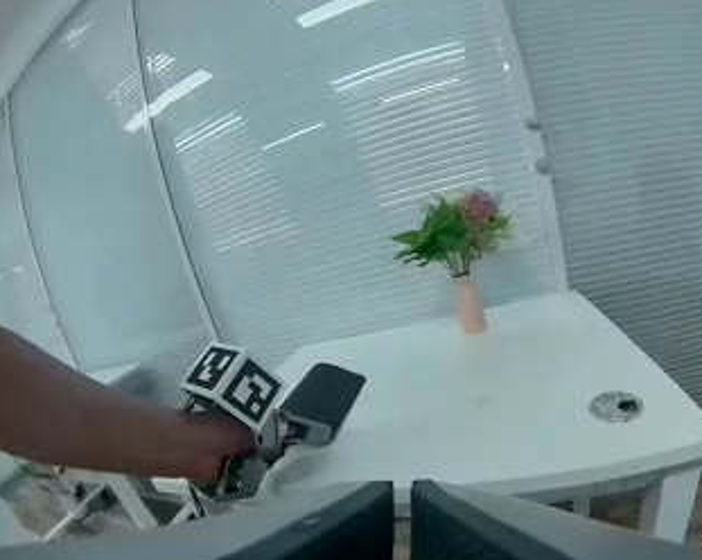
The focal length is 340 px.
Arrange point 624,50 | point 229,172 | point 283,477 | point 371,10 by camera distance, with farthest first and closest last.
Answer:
point 229,172 > point 371,10 > point 624,50 > point 283,477

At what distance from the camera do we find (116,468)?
11.21 inches

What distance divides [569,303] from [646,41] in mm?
742

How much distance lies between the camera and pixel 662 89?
0.604 meters

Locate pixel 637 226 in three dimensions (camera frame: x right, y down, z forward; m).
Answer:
(0.733, -0.156, 0.697)

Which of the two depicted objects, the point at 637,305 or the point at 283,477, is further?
the point at 637,305

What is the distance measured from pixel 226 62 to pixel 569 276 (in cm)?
122.4

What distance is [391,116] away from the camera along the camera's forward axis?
87.3cm

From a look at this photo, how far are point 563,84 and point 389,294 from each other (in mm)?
736

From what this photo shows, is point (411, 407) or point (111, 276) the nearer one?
point (411, 407)

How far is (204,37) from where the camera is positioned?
1026 millimetres

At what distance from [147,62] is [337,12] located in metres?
0.774

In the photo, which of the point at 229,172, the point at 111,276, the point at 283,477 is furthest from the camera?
the point at 111,276

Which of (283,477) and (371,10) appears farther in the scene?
(371,10)

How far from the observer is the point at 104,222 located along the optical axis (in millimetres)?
1368

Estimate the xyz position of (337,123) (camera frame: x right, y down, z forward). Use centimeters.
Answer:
(-4.6, -43.9, 92.9)

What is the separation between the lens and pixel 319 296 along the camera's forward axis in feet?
3.465

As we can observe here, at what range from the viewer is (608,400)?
1.117ft

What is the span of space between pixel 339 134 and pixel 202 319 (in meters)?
0.825

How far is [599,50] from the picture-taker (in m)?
0.650

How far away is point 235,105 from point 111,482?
1.573 m

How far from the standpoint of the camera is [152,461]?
0.973ft

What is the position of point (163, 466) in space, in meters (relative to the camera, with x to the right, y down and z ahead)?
(-0.196, 0.181, 0.302)
